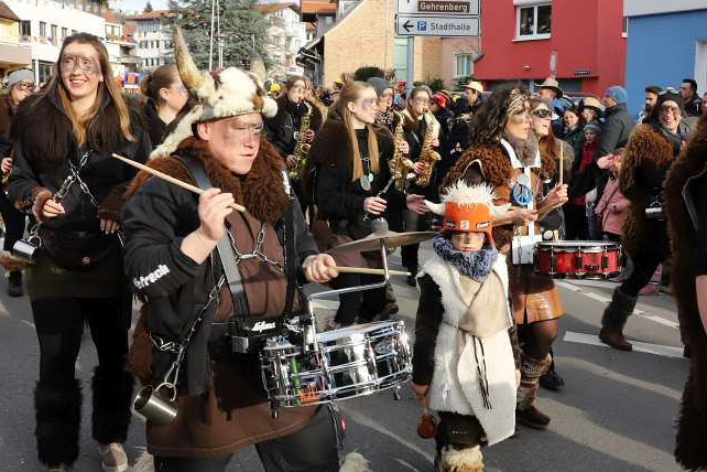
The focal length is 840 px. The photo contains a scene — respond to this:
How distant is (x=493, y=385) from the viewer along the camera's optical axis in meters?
3.84

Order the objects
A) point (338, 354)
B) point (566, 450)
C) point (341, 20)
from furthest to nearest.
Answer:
point (341, 20)
point (566, 450)
point (338, 354)

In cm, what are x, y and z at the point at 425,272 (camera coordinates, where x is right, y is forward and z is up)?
(34, 396, -17)

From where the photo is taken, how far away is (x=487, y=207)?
3.90 meters

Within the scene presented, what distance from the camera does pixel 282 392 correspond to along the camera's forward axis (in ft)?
9.06

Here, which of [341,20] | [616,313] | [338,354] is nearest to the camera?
[338,354]

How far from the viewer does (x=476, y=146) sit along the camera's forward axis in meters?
5.00

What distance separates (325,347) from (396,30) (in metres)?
12.3

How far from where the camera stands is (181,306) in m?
2.92

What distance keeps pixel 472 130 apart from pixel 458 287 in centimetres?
148

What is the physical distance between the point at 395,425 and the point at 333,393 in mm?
2450

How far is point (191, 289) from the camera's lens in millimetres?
2921

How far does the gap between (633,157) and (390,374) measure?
4327 millimetres

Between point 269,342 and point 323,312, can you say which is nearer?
point 269,342

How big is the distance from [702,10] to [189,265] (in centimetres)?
1586

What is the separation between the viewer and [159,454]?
3.03 metres

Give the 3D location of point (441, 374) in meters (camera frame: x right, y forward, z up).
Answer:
(0.41, 3.88, -0.64)

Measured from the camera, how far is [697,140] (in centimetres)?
206

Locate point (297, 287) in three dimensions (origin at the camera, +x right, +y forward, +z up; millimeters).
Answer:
(-209, 3143, -193)

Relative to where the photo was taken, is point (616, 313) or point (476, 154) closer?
point (476, 154)

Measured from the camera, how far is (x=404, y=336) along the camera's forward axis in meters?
2.86

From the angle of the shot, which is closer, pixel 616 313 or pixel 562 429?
pixel 562 429

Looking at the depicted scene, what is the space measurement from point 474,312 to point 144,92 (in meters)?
4.52
